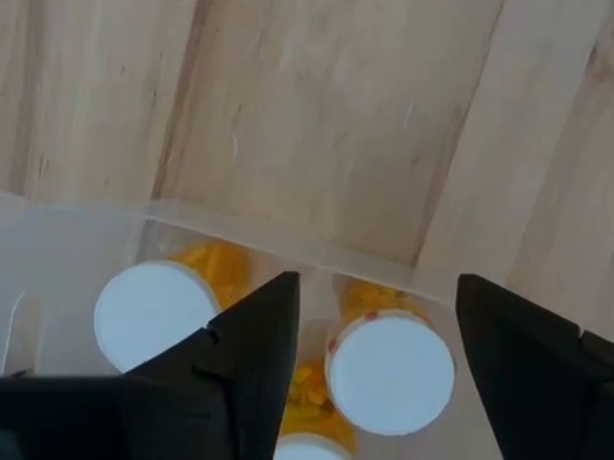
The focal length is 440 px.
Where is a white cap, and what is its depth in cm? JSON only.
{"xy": [158, 305], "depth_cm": 15.5}
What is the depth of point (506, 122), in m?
0.21
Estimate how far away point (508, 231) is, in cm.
22.1
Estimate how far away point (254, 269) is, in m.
0.23
